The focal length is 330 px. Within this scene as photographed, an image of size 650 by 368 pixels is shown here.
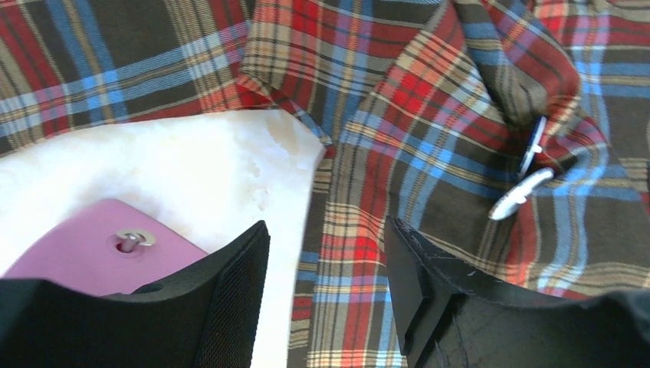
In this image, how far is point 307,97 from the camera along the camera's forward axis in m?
0.188

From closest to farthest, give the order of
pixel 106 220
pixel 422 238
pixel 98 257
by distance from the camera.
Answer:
pixel 422 238 < pixel 98 257 < pixel 106 220

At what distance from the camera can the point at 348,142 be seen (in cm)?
21.1

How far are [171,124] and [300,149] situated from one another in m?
0.081

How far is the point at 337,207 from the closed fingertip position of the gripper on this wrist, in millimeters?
72

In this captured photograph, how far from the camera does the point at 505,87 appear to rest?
0.174 m

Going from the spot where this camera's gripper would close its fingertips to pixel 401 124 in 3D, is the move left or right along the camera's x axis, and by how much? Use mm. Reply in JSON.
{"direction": "right", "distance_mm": 43}

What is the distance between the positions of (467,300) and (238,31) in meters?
0.192

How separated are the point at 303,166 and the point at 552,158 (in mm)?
147

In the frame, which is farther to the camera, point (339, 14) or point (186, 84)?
point (186, 84)

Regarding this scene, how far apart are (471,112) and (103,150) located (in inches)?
8.73

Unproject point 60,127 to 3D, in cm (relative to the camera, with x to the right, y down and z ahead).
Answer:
(-16.1, -3.4, 19.4)

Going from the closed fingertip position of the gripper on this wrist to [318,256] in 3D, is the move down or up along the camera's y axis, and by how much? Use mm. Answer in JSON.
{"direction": "down", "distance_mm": 31}

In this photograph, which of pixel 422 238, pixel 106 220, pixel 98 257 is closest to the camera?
pixel 422 238

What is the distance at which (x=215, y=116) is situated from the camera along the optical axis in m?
0.205

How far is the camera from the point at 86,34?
186 millimetres

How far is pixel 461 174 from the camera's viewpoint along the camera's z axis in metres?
0.207

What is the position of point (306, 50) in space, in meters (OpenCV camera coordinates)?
(-0.013, -0.072, 0.178)

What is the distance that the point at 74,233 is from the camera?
17.2 centimetres

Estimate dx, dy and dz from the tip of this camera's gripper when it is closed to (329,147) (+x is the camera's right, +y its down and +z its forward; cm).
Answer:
(0.0, -4.3, 6.3)

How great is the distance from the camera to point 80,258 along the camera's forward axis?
161mm

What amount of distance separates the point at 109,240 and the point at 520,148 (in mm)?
246

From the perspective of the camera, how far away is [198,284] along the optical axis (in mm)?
76

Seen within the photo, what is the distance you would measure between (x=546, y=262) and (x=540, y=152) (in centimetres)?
6.8

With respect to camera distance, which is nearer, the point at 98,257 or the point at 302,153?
the point at 98,257

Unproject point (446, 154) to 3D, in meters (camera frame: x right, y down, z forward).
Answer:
(0.071, -0.018, 0.203)
